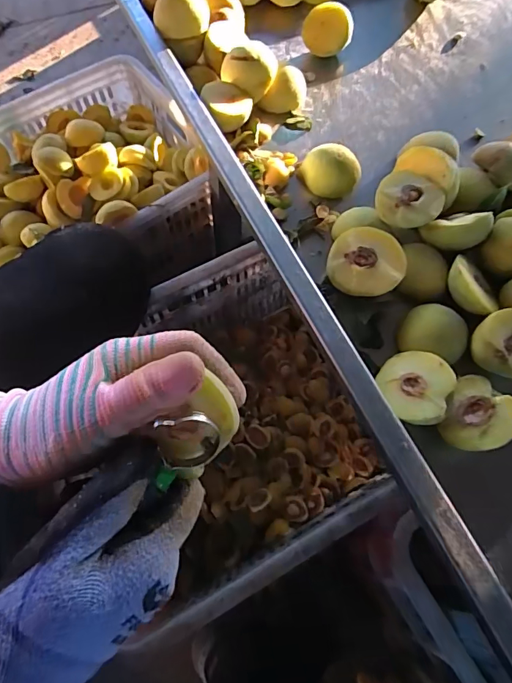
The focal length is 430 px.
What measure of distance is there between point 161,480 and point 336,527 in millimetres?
306

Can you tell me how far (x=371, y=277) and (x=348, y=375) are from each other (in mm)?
103

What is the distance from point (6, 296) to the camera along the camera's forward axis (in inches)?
16.62

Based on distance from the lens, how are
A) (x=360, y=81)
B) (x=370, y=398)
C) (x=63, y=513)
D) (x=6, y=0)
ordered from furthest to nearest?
(x=6, y=0) > (x=360, y=81) > (x=370, y=398) > (x=63, y=513)

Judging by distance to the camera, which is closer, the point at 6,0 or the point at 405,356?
the point at 405,356

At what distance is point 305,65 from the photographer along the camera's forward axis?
581 mm

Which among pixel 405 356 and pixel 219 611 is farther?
pixel 219 611

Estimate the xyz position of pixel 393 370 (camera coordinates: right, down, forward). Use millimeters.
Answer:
(117, 24, 387)

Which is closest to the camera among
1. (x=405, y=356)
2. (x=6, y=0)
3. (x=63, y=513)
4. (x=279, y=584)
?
(x=63, y=513)

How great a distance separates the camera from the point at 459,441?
0.363 metres

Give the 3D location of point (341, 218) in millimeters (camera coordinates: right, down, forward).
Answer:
(90, -131, 460)

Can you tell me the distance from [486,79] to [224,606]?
2.264 feet

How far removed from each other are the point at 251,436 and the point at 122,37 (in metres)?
1.215

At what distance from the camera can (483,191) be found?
0.458 m

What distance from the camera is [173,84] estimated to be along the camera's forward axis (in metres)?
0.471

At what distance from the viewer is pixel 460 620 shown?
0.429m

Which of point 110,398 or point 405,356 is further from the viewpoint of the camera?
point 405,356

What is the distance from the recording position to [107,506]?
0.201 meters

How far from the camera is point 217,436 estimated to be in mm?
230

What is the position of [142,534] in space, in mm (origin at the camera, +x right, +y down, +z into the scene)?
(-55, 91, 212)

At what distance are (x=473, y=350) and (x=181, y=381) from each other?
28.8 cm

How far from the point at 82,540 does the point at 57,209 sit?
1.891ft

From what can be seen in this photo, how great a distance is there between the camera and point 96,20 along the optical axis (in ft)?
3.972
